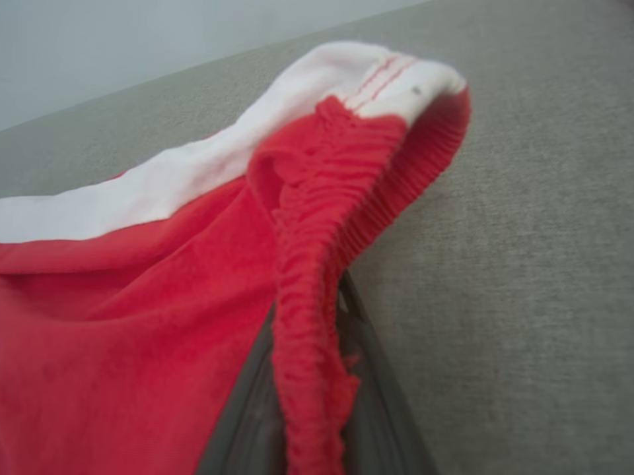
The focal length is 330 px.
How far off is the surface at (561, 216) from the surface at (153, 294) in centimeters? A rough figure will do. Somewhere around 14 centimetres.
Checking: how far is the surface at (281, 49) from the surface at (574, 458) in centimeters? A rough figure will do. About 22 centimetres, straight-line.
depth from camera for the surface at (598, 18)
Measure in centimeters. A rough figure will do. About 15 centimetres from the camera.
Give the depth of the surface at (561, 216) relative to the camera. Measure in centimeters. A rough figure will do. 9 centimetres from the camera.
Of the surface at (281, 49) and the surface at (153, 294), which is a longer way from the camera? The surface at (281, 49), by depth.
How far off is the surface at (454, 260) from the surface at (547, 386) in centimeters? A rough figure will do. My estimate is 4 centimetres.
How much further away from here is the surface at (454, 260) than the surface at (574, 458) in centimeters? A rough figure will do. 3 centimetres more distance.
